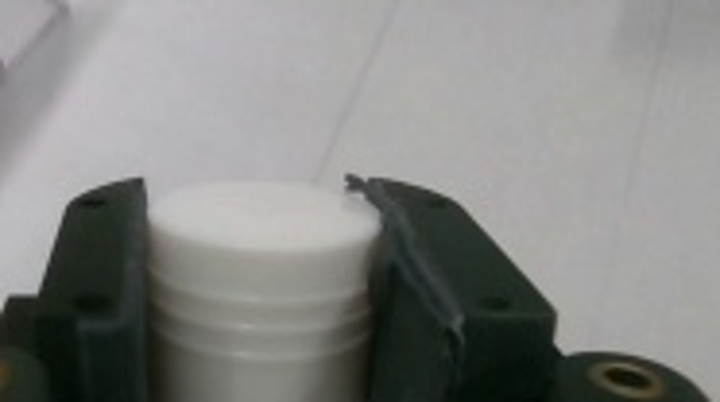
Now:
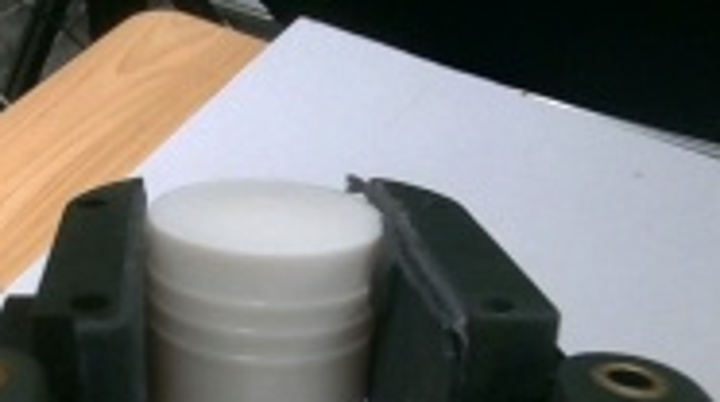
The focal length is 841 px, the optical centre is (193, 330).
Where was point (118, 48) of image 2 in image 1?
out of view
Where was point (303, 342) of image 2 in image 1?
moved
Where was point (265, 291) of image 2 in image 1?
moved
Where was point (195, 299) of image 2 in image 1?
moved
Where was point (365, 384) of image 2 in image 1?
on the gripper
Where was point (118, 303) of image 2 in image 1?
on the gripper
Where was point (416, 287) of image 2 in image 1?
on the gripper
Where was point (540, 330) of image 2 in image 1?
on the gripper
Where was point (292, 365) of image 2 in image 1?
moved
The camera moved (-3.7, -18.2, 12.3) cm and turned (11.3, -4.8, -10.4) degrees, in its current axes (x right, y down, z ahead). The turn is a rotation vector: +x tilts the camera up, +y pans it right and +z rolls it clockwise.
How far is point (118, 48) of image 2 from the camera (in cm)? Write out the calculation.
In image 1: out of view, so can't triangulate
Depth by eye: about 46.6 cm
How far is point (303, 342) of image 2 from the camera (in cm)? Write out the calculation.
In image 1: it moved, so can't triangulate
Depth by eye: about 9.4 cm
